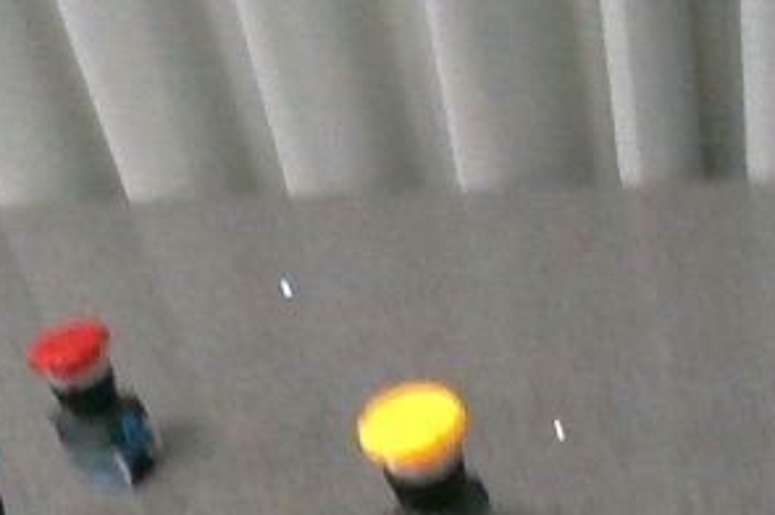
What does the yellow cap at (413, 421) measure across?
A. 81 mm B. 387 mm C. 37 mm D. 177 mm
C.
